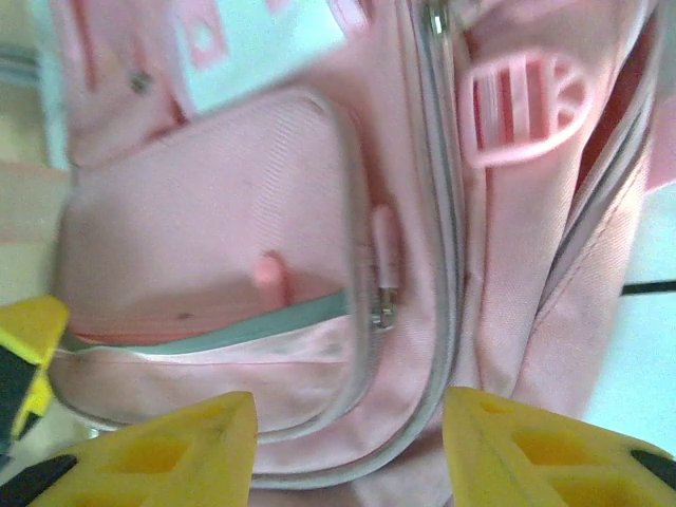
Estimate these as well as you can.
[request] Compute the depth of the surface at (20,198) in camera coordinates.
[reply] ~0.366 meters.
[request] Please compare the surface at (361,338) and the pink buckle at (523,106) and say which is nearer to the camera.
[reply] The pink buckle at (523,106).
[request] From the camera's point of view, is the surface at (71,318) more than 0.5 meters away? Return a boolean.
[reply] False
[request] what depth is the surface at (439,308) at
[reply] ~0.146 meters.
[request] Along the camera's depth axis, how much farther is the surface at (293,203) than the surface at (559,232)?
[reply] ~0.042 meters.
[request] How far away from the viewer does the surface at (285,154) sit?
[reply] ~0.176 meters.
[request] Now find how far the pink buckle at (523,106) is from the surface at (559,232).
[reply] ~0.042 meters.
